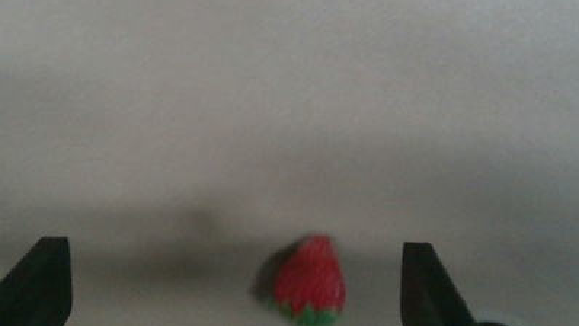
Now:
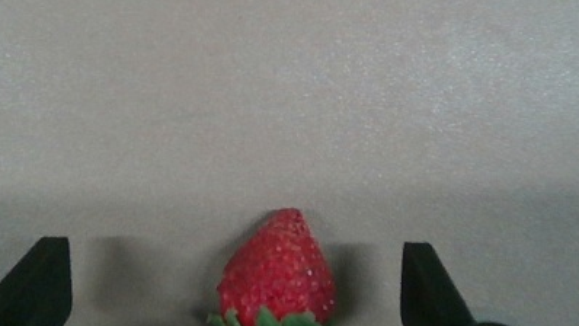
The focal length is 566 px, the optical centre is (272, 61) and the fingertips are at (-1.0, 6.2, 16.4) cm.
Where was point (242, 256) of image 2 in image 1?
[280, 273]
